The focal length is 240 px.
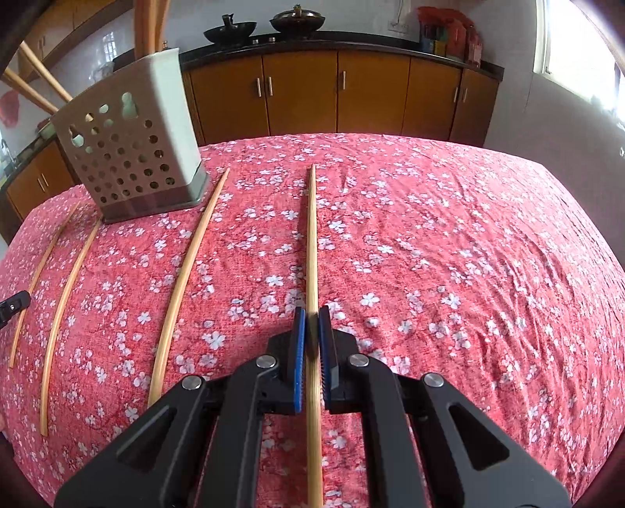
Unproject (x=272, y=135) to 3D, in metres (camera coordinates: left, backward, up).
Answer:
(0.220, -1.218, 0.659)

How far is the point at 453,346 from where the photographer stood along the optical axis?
113 mm

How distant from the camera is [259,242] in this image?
0.17m

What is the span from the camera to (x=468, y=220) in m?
0.19

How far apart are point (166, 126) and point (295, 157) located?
145 mm

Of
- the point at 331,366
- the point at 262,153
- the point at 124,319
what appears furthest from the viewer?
the point at 262,153

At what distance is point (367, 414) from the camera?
53 mm

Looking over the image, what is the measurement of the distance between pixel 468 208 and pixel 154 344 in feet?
0.92

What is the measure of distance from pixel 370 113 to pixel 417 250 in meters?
1.32

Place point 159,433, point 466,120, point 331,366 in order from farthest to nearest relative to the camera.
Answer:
1. point 466,120
2. point 331,366
3. point 159,433

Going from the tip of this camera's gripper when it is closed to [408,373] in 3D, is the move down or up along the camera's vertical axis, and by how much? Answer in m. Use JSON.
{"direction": "down", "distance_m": 0.026}

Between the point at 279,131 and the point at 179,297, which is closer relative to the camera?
the point at 179,297

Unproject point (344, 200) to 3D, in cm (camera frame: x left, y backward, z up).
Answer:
(-2.8, -20.0, 4.5)

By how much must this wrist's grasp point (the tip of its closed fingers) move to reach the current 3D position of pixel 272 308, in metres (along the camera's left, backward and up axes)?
(0.024, -0.006, 0.005)

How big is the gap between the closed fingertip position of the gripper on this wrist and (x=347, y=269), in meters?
0.04

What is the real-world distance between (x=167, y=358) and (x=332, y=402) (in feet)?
0.34

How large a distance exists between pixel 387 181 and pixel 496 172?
0.656ft

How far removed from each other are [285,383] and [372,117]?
1445 mm

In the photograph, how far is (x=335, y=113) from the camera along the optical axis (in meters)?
1.16

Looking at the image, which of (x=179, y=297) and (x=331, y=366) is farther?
(x=179, y=297)

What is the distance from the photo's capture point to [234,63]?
2.835 ft

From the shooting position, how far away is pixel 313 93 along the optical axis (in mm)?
1064

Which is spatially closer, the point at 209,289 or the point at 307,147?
the point at 209,289

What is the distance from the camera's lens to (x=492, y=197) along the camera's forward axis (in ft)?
0.70

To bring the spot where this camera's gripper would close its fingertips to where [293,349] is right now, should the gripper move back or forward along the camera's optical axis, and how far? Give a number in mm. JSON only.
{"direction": "back", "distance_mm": 46}

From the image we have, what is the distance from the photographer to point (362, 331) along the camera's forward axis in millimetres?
124

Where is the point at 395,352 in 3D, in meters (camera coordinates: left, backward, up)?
(-0.044, -0.115, -0.052)
